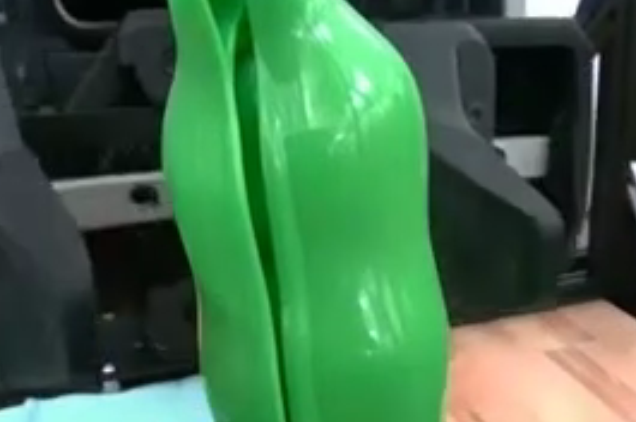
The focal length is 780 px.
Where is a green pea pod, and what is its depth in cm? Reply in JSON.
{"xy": [294, 128], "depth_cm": 7.8}
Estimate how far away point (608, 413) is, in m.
0.477
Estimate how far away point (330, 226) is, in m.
0.080
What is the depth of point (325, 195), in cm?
7.9
